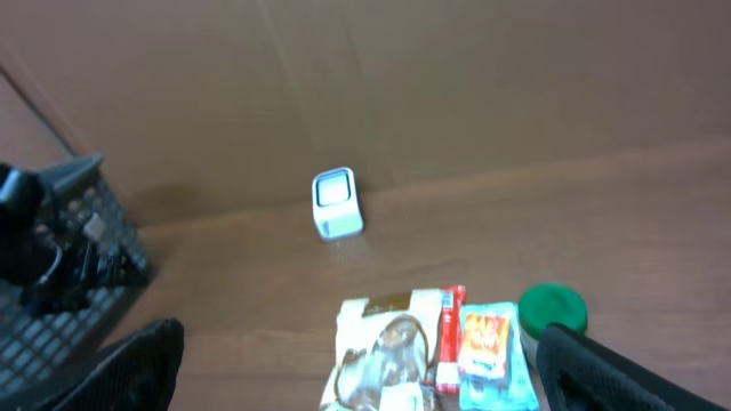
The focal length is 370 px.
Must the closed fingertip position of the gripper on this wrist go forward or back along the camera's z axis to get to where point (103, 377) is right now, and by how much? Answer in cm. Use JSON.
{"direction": "back", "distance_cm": 2.7}

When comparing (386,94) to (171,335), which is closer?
(171,335)

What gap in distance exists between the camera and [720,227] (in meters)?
0.49

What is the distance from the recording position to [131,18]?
2.418ft

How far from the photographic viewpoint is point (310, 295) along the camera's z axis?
2.075 ft

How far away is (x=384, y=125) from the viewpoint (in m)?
0.75

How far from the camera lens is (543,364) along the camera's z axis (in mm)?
93

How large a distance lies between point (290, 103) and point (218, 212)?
1.349ft

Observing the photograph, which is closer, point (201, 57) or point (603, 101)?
point (603, 101)

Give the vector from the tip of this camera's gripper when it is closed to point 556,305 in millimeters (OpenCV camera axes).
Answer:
(203, 71, 289)

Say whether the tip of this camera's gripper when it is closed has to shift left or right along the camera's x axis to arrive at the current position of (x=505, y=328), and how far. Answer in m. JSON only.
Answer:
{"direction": "right", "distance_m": 0.161}

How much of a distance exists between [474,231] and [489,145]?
0.20 m

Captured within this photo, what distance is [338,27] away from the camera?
66.1 cm

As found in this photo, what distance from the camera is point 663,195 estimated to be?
564 millimetres

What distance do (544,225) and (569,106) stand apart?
0.759 feet

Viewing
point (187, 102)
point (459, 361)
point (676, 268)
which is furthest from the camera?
point (187, 102)

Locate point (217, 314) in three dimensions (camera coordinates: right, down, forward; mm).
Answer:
(-261, 200, 666)

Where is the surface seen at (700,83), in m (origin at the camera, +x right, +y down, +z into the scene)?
(0.548, -0.194, 0.595)

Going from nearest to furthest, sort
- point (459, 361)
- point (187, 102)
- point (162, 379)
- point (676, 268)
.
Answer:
point (162, 379) → point (459, 361) → point (676, 268) → point (187, 102)

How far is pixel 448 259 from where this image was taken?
0.60 m

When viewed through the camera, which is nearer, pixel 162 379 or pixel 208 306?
pixel 162 379

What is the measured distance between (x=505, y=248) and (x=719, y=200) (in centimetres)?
30.0

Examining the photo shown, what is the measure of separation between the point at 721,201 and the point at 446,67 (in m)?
0.46

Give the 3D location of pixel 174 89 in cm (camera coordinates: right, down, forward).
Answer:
(-41.5, -25.2, 81.2)

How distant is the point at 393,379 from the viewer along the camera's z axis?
43.6 cm

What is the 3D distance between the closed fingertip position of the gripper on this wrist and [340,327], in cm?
46.5

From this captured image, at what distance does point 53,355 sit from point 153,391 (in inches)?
28.66
